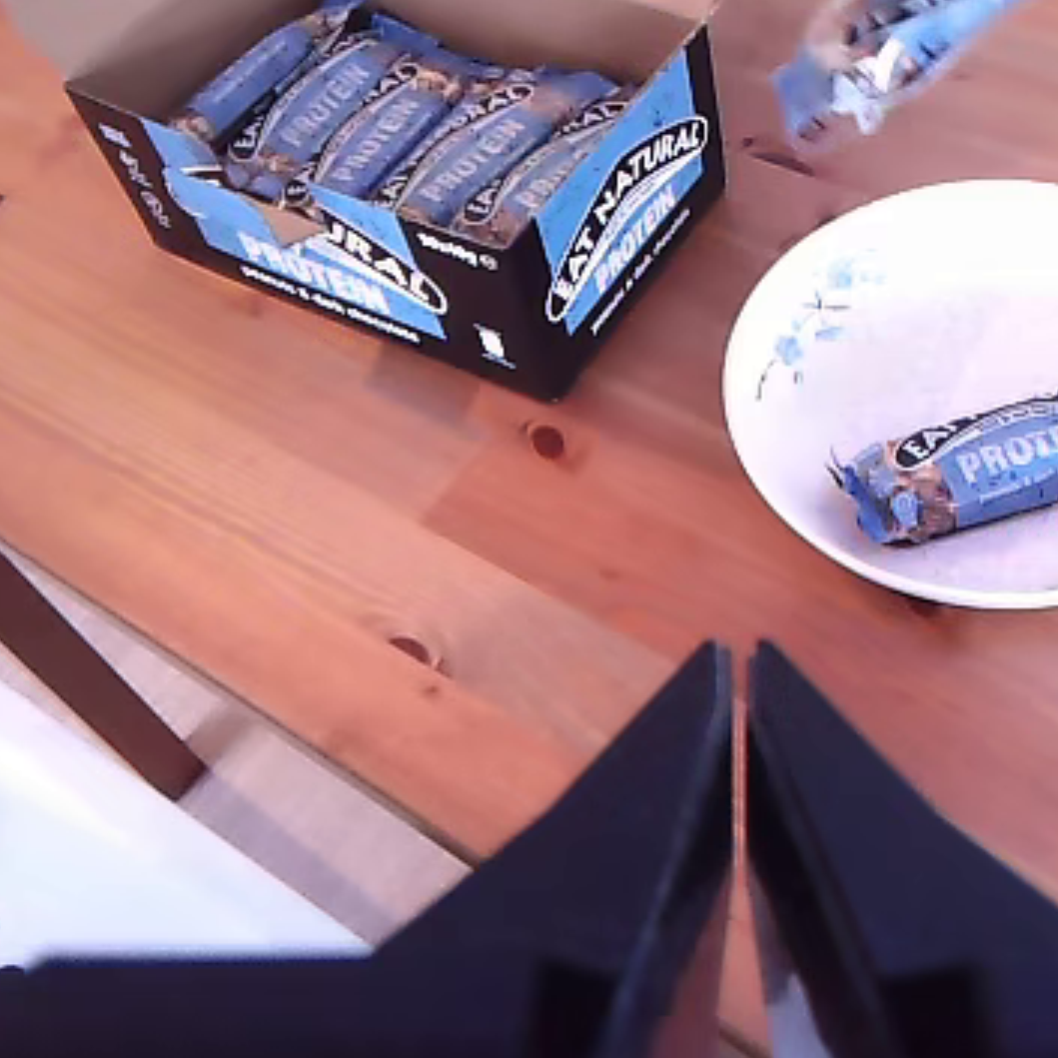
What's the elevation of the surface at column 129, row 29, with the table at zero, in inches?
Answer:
Its height is 3.5 in.
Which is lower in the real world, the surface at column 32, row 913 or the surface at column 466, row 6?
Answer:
The surface at column 32, row 913 is lower.
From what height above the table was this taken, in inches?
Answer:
It's 16.1 in up.
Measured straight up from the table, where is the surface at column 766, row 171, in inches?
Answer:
It's 0.0 in up.
